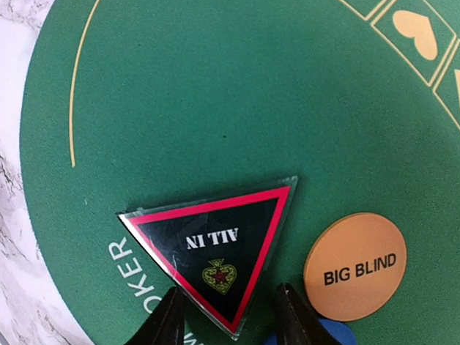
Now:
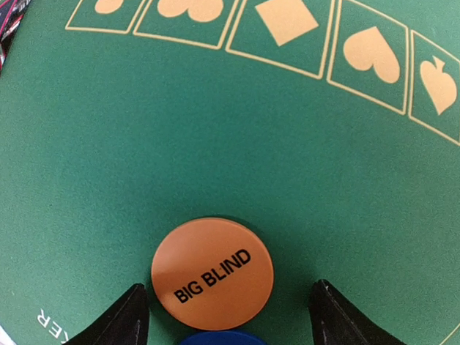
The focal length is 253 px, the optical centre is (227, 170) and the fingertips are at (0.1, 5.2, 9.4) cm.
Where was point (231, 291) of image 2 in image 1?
[368, 286]
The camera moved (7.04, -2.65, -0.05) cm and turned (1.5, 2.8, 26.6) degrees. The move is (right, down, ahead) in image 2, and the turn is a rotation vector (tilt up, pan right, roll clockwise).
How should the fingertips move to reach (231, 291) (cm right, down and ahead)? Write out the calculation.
Same point in image 1: (368, 286)
Lens distortion: too large to triangulate
Estimated depth: about 9.1 cm
Right of the camera: about 0.2 cm
Down from the camera: about 4.7 cm
Offset = (right, down, depth) - fingertips = (0.2, 4.7, 9.1) - (0.1, 5.2, 9.4) = (0.1, -0.5, -0.3) cm
Between the fingers? yes
